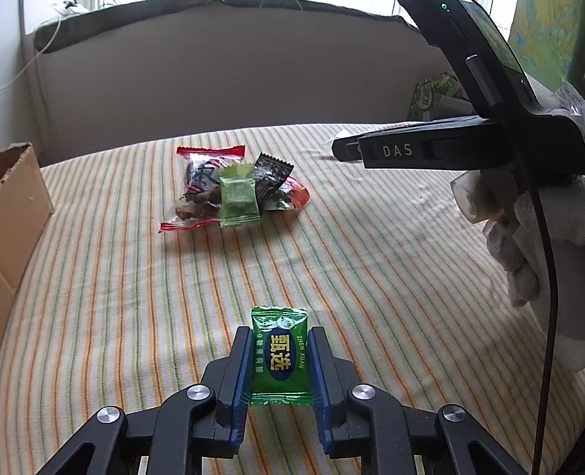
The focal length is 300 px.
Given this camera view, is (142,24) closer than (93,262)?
No

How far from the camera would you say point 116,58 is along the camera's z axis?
0.50 metres

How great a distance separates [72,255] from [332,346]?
0.581 ft

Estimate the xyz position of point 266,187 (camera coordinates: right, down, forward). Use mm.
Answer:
(-17, -34, 200)

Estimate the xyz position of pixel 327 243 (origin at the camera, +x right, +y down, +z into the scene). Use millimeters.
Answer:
(24, 4, 201)

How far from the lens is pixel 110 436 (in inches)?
2.01

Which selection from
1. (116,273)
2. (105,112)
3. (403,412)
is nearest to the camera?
(403,412)

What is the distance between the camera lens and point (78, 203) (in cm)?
20.3

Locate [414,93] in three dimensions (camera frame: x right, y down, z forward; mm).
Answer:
(409, -490, 865)

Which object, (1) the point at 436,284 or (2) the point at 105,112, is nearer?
(1) the point at 436,284

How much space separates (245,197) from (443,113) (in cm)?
89.2

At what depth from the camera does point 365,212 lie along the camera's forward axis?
23.4 cm

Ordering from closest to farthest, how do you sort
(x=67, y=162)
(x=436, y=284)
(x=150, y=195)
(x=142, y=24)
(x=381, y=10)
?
(x=436, y=284), (x=150, y=195), (x=67, y=162), (x=142, y=24), (x=381, y=10)

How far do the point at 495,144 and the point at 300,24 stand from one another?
70.1cm

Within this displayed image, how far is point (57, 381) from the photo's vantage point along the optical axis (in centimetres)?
10.1

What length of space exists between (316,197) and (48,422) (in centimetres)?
23.7

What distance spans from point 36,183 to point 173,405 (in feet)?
0.69

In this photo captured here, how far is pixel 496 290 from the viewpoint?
0.608ft

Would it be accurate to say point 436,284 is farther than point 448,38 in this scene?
Yes

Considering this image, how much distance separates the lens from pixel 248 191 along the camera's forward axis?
19.3 cm

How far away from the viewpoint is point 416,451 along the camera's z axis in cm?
6.1

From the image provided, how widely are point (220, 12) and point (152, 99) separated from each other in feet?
0.85

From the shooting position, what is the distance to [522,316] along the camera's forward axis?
0.17 m
